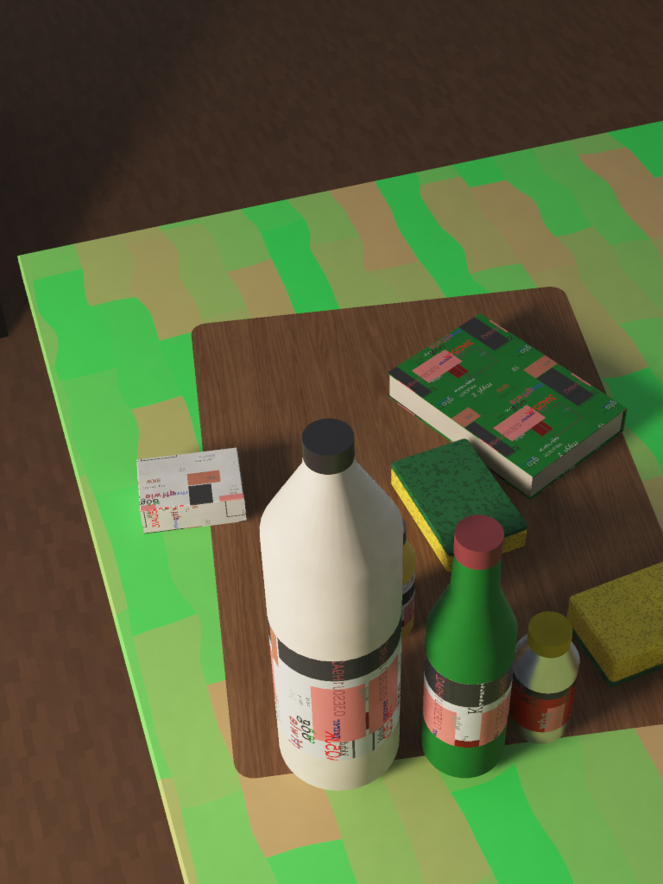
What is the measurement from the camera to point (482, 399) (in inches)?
47.94

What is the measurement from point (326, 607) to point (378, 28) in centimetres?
299.8

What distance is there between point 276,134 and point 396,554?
2547 mm

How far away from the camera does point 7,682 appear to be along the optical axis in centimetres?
217.3

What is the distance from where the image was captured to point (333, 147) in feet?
10.519

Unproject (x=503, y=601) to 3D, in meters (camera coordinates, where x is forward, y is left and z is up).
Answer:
(0.883, -0.110, -0.102)

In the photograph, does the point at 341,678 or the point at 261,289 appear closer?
the point at 341,678

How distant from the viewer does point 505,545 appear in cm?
112.2

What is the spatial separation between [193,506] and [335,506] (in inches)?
14.07

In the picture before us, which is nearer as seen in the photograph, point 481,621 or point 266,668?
point 481,621

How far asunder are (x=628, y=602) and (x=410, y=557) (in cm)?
17.3

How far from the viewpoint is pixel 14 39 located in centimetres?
359.4

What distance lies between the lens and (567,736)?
1.007 meters

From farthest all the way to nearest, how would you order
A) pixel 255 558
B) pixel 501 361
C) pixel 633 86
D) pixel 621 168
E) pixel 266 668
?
1. pixel 633 86
2. pixel 621 168
3. pixel 501 361
4. pixel 255 558
5. pixel 266 668

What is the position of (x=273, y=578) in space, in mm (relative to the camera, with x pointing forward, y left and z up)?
(842, 35, -83)

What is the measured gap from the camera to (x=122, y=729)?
82.93 inches

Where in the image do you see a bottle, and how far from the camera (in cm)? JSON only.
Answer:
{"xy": [544, 679], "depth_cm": 95.0}

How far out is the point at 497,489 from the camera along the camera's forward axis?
1.145 m

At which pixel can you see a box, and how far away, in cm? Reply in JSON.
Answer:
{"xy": [191, 490], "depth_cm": 114.9}
